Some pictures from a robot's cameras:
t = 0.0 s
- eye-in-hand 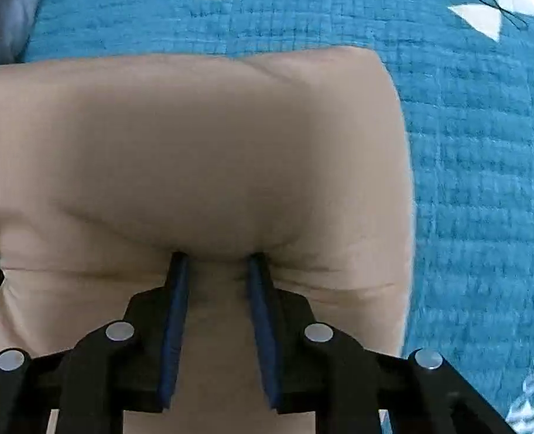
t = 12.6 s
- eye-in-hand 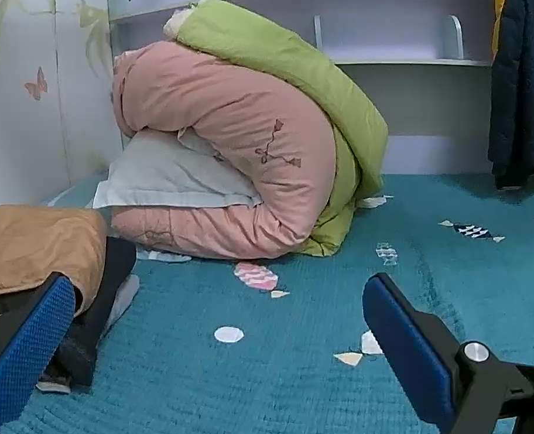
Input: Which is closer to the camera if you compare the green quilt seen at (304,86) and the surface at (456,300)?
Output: the surface at (456,300)
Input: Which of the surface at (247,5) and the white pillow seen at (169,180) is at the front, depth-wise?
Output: the white pillow seen at (169,180)
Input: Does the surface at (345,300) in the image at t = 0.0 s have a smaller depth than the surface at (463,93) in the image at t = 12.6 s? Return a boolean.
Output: true
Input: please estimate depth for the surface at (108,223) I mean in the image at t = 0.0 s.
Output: 11.9cm
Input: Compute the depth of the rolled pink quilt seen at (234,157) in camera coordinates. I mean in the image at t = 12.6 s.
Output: 69.9cm
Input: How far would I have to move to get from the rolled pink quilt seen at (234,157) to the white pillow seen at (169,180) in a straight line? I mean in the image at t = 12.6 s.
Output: 14.3cm
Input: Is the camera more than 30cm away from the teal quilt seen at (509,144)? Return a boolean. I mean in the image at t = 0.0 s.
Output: false
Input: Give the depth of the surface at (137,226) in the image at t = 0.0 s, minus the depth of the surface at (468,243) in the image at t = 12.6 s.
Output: -61.0cm
